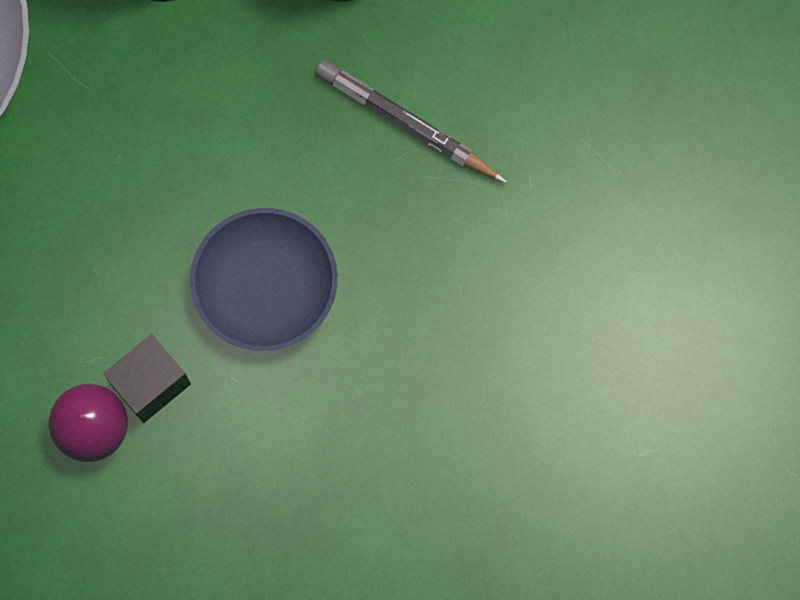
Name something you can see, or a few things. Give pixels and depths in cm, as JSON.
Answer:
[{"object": "bowl", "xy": [263, 279], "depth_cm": 112.2}, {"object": "block", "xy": [147, 378], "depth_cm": 107.9}]

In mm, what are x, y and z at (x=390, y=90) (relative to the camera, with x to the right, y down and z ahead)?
(-5, -121, 1152)

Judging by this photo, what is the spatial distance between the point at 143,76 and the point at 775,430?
0.414 m

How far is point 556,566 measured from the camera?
1089mm

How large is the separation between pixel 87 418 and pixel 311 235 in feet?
0.533

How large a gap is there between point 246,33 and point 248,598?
0.327 meters

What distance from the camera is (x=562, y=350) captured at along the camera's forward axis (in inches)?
43.98

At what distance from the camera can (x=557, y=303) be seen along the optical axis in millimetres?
1123

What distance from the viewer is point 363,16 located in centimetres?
116.3

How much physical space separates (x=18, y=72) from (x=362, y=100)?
0.194 meters

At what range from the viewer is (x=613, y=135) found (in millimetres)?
1146

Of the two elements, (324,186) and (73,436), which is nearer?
(73,436)

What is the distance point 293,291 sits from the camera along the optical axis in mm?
1120

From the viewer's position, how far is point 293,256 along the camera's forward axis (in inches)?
44.28

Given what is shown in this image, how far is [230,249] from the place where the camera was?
112.3 centimetres

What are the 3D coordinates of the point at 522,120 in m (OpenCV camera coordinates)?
(0.071, -0.104, 1.148)
